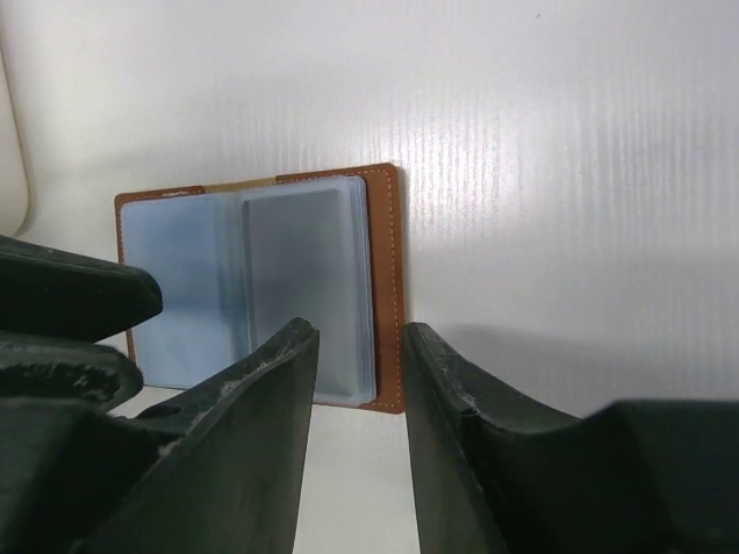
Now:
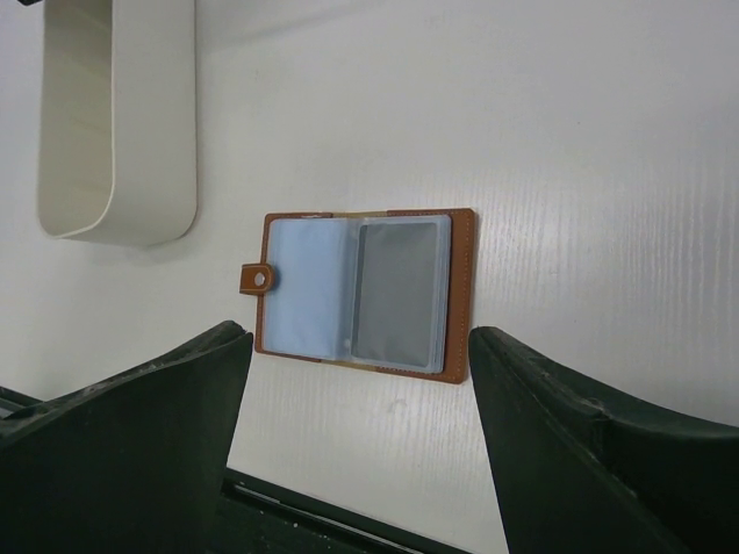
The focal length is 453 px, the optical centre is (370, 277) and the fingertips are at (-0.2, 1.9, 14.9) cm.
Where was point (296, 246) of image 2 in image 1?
[161, 236]
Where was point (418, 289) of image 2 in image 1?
[331, 286]
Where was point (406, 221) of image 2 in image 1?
[302, 189]
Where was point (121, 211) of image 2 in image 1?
out of view
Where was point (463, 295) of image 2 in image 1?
[393, 288]
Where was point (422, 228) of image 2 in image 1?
[325, 197]
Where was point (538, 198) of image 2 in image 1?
[487, 137]
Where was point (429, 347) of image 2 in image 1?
[354, 367]
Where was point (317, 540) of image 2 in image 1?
out of view
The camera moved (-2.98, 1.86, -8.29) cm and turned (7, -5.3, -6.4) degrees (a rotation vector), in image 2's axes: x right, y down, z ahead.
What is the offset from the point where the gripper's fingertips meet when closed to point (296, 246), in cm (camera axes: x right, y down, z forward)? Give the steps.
Same point in image 1: (161, 236)
Lens distortion: small
With the camera's turn undone = (161, 236) rotated by (-7, 5.3, 6.4) degrees = (213, 272)
Parallax in x = 213 - 296 = -83 px
Pixels from centre = 213 - 370 = -157 px
Depth = (focal length × move right - pixels from centre × move ahead) / parallax = (453 × (-2.98) - (-157) × (-8.29)) / (-83) = (-1349.94 - 1301.53) / (-83) = -2651.47 / (-83) = 31.9 cm
Right of the camera = (x - centre x) × depth / focal length = (296 - 370) × 31.9 / 453 = -5.2 cm
Down from the camera = (y - centre y) × depth / focal length = (246 - 277) × 31.9 / 453 = -2.2 cm
From the fingertips = (right, down, depth) - fingertips = (-5.2, -2.2, 31.9) - (-0.2, 1.9, 14.9) = (-5.0, -4.1, 17.0) cm
Would the fingertips close on that exact spot? no
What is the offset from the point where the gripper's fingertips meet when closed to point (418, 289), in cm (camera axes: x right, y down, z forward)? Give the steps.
Same point in image 1: (331, 286)
Lens distortion: small
With the camera's turn undone = (331, 286) rotated by (-7, 5.3, 6.4) degrees = (369, 339)
Parallax in y = 339 - 289 = 50 px
Pixels from centre = 339 - 277 = 62 px
Depth = (focal length × move down - pixels from centre × move ahead) / parallax = (453 × 1.86 - 62 × (-8.29)) / 50 = (842.58 - (-513.98)) / 50 = 1356.56 / 50 = 27.1 cm
Right of the camera = (x - centre x) × depth / focal length = (418 - 370) × 27.1 / 453 = 2.9 cm
Down from the camera = (y - centre y) × depth / focal length = (289 - 277) × 27.1 / 453 = 0.7 cm
From the fingertips = (right, down, depth) - fingertips = (2.9, 0.7, 27.1) - (-0.2, 1.9, 14.9) = (3.1, -1.2, 12.2) cm
Would the fingertips close on that exact spot? no
